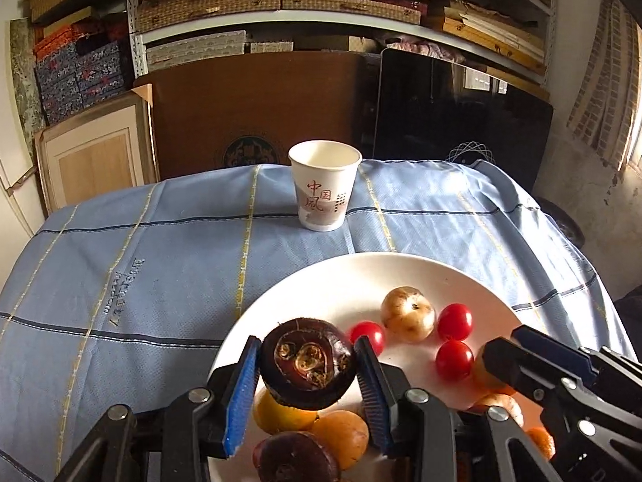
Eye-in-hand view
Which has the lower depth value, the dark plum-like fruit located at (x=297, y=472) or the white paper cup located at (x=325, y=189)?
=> That would be the dark plum-like fruit.
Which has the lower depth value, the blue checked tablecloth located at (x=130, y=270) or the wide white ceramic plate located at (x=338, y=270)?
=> That would be the wide white ceramic plate.
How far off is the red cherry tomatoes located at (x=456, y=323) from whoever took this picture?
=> About 19.0 centimetres from the camera.
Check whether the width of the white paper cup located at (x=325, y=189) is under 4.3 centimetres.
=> no
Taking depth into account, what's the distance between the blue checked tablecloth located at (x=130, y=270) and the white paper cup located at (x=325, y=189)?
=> About 22.5 centimetres, straight-line.
